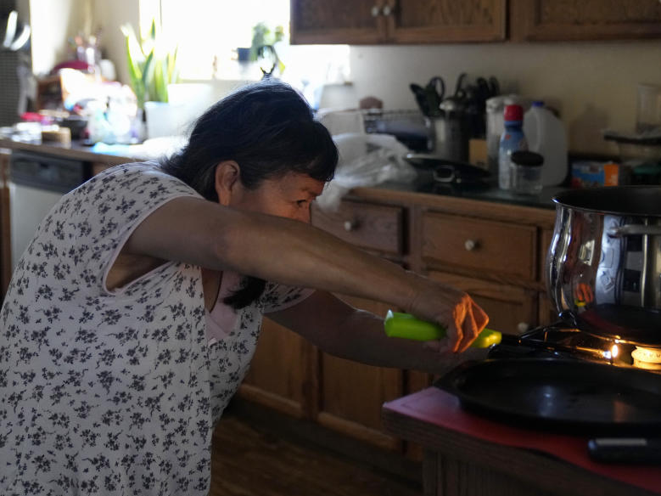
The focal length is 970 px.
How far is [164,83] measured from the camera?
4.35 metres

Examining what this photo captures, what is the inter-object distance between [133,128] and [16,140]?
52 centimetres

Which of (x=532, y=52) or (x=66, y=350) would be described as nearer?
(x=66, y=350)

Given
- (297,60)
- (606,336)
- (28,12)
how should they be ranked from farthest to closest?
(28,12) > (297,60) > (606,336)

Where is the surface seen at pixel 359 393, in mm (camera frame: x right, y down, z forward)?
(89, 450, 3002)

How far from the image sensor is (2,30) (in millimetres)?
5239

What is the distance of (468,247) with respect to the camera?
8.44 ft

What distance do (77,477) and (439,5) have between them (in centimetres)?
201

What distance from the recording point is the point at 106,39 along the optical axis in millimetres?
4904

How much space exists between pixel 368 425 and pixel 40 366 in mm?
1763

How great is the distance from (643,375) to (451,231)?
154cm

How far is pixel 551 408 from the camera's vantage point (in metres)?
1.04

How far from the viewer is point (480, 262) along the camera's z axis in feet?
8.41

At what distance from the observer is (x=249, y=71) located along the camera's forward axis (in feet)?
13.0

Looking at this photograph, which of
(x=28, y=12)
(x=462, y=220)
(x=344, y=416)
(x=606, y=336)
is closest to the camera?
(x=606, y=336)

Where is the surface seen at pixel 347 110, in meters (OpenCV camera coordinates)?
(0.06, -0.47, 3.34)

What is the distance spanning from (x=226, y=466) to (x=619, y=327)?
6.85 ft

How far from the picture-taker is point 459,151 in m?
3.12

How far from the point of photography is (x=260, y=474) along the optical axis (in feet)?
9.88

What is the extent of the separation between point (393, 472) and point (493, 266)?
2.72 feet

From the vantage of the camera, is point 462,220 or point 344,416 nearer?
point 462,220

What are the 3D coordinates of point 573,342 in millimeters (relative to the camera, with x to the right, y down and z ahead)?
(320, 125, 1274)

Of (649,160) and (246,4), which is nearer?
(649,160)
